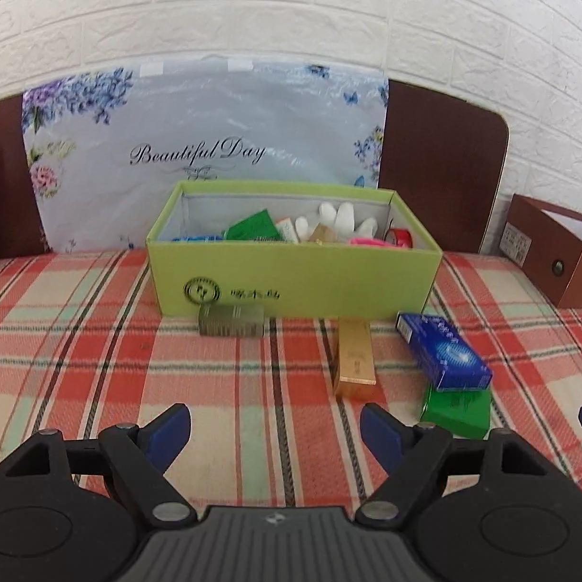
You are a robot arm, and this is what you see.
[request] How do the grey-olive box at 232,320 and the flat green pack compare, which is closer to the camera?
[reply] The flat green pack, by the look of it.
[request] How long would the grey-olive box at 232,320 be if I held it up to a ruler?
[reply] Around 6.0 centimeters, longest side.
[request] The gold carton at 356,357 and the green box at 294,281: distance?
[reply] Somewhere around 9.1 centimeters.
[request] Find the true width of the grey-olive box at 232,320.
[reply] About 3.0 centimeters, judging by the image.
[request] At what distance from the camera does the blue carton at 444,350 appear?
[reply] About 28.4 centimeters.
